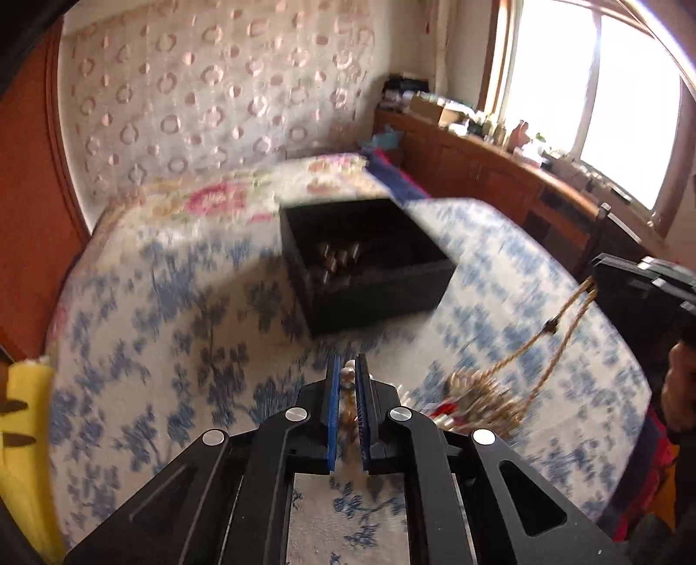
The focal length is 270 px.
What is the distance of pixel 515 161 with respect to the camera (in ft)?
3.462

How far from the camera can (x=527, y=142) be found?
1103mm

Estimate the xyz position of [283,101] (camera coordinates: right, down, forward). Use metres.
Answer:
(-0.468, -1.418, 1.532)

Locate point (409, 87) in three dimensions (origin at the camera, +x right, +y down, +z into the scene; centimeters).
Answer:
(47.7, -162.4, 157.2)

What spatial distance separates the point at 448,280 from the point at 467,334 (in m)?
0.055

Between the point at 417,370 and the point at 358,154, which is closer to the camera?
the point at 417,370

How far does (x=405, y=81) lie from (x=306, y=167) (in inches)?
49.61

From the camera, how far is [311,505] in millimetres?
127

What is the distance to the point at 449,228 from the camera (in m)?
0.361

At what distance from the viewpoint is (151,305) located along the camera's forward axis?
21.9 centimetres

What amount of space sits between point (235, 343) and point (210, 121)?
193.8 cm

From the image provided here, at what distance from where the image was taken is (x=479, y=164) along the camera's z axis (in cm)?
125.0

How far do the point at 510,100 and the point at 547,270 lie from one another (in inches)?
75.36

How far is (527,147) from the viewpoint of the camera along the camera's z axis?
106.2 cm

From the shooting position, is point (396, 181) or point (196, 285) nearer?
point (196, 285)

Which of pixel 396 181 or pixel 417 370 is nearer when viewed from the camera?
pixel 417 370

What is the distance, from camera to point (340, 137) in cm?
190.8

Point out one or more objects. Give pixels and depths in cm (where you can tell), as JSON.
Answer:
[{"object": "black open box", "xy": [370, 261], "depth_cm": 27.3}, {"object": "cluttered wooden sideboard", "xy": [500, 165], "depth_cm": 112.9}, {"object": "tan cord necklace", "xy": [482, 400]}]
